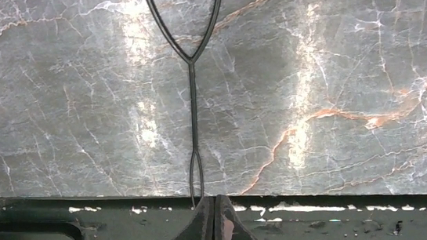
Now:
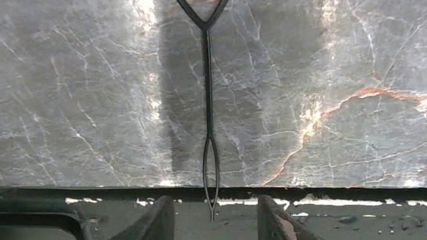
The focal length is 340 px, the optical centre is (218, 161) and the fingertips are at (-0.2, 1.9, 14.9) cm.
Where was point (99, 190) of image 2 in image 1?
[99, 200]
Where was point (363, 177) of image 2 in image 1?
[326, 186]
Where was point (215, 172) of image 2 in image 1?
[200, 182]
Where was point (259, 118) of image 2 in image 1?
[236, 135]
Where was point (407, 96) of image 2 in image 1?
[356, 116]
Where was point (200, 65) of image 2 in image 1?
[186, 92]
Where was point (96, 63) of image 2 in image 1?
[101, 90]
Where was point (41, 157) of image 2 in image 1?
[50, 170]
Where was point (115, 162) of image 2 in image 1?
[114, 174]
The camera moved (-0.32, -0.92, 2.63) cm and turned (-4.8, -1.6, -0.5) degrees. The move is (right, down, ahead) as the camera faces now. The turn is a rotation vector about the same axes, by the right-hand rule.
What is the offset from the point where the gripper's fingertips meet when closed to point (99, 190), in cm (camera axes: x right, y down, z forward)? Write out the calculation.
Same point in image 1: (99, 200)
Lens distortion: small
Without the rotation = (99, 200) rotated by (4.8, 1.6, 0.5) degrees = (110, 170)
Shift in y = 170 - 190 = -20 px
Pixels from centre = 170 - 161 = 9 px
Depth = (focal length * move down - pixels from centre * move ahead) / shift = (340 * (-0.92) - 9 * 2.63) / (-20) = (-312.8 - 23.67) / (-20) = -336.47 / (-20) = 16.8 cm
Right of the camera = (x - centre x) * depth / focal length = (99 - 218) * 16.8 / 340 = -5.9 cm
Down from the camera = (y - centre y) * depth / focal length = (190 - 161) * 16.8 / 340 = 1.4 cm
From the fingertips = (right, down, depth) - fingertips = (-5.9, 1.4, 16.8) - (-0.2, 1.9, 14.9) = (-5.7, -0.5, 1.9) cm
Would closing now pinch that exact spot? no
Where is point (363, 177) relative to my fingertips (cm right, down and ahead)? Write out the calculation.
Same point in image 1: (326, 186)
Lens distortion: small
Without the rotation = (326, 186) rotated by (4.8, 1.6, 0.5) degrees = (336, 159)
Shift in x = 336 - 363 = -27 px
Pixels from centre = 336 - 218 = 118 px
Depth = (focal length * move right - pixels from centre * move ahead) / shift = (340 * (-0.32) - 118 * 2.63) / (-27) = (-108.8 - 310.34) / (-27) = -419.14 / (-27) = 15.5 cm
Right of the camera = (x - centre x) * depth / focal length = (363 - 218) * 15.5 / 340 = 6.6 cm
Down from the camera = (y - centre y) * depth / focal length = (177 - 161) * 15.5 / 340 = 0.7 cm
From the fingertips = (right, down, depth) - fingertips = (6.6, 0.7, 15.5) - (-0.2, 1.9, 14.9) = (6.8, -1.2, 0.6) cm
Would closing now pinch that exact spot? no
